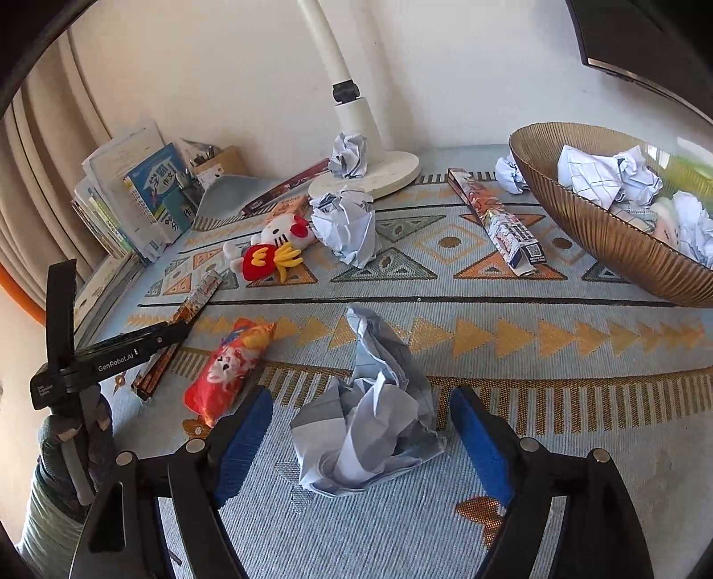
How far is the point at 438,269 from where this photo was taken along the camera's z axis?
0.653 feet

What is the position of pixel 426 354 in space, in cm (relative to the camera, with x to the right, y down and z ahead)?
(3.9, 2.3, 15.7)

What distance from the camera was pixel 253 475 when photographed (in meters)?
0.135

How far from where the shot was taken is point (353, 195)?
24.7 cm

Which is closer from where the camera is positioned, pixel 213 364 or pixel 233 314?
pixel 213 364

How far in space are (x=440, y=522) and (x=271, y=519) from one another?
0.089m

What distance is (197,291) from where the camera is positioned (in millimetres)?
271

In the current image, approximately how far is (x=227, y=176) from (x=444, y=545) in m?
0.565

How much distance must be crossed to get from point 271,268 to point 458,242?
0.536 ft

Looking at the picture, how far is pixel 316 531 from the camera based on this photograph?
106 millimetres

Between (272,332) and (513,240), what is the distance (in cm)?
18.4

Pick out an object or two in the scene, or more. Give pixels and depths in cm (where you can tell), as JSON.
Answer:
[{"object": "crumpled paper ball", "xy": [370, 428], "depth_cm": 9.5}, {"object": "gold ribbed bowl", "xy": [593, 227]}]

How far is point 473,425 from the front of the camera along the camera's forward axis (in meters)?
0.084

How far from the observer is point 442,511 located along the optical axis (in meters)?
0.098

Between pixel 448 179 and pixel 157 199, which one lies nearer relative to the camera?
pixel 448 179

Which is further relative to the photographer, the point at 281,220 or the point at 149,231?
the point at 149,231

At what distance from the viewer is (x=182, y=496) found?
47mm

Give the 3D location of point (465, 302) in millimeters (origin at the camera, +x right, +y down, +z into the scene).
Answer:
(70, -9, 172)
